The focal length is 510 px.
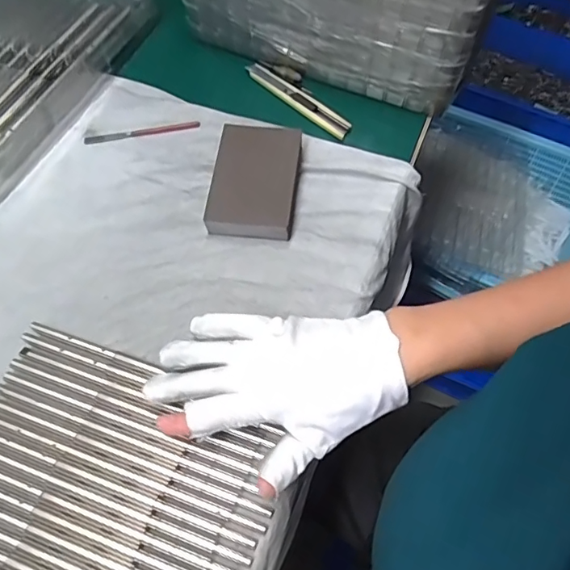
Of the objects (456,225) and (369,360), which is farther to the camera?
(456,225)

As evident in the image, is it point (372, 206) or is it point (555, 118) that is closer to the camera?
point (372, 206)

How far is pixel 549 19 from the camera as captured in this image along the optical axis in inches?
58.39

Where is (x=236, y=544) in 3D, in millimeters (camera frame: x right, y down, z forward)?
(-31, 163, 320)

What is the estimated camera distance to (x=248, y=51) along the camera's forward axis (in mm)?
512

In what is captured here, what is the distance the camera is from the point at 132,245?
0.425 metres

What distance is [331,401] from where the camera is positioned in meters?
0.310

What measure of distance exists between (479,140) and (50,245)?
709 millimetres

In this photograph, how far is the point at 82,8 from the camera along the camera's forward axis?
51.5 centimetres

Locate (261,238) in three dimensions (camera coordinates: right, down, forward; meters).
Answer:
(-0.020, -0.039, 0.425)

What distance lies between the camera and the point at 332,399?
0.311 metres

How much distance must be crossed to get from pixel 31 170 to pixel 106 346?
19.1cm

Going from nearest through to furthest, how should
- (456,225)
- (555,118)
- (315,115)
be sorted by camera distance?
(315,115)
(456,225)
(555,118)

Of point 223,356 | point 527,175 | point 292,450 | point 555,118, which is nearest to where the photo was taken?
point 292,450

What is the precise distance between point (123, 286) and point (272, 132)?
0.595 ft

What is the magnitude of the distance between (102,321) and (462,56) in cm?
36.5

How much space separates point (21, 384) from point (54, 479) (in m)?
0.075

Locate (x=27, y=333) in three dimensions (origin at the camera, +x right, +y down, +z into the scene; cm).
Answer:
(-19.5, 3.7, 38.4)

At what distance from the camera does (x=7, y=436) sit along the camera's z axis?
35.2 cm

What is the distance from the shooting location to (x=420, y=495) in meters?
0.261

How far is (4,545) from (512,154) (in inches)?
33.49

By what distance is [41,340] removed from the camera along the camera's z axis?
1.255 ft
